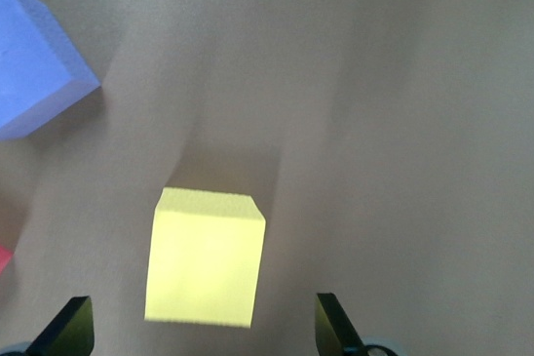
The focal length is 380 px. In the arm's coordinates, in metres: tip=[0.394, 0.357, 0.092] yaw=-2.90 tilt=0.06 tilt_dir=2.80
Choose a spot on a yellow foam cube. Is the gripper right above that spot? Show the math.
Yellow foam cube: pixel (209, 234)
Where the gripper would land: (204, 264)
Gap right in the picture ≈ 0.003 m
Gap up in the picture ≈ 0.017 m
Picture right, in the arm's axes = (cos(yaw), sin(yaw)) = (cos(-2.90), sin(-2.90)) = (-0.971, -0.239)
Picture up, in the arm's axes = (-sin(yaw), cos(yaw)) = (0.239, -0.971)
Move = gap right × picture right + gap up × picture up = 0.003 × (-0.971, -0.239) + 0.017 × (0.239, -0.971) = (0.001, -0.017) m
New position = tip + move = (0.394, 0.357) + (0.001, -0.017) = (0.395, 0.340) m
Length of the move = √(0.001² + (-0.017)²) = 0.017 m
Lined up (within 0.02 m)? 0.017 < 0.02, so yes
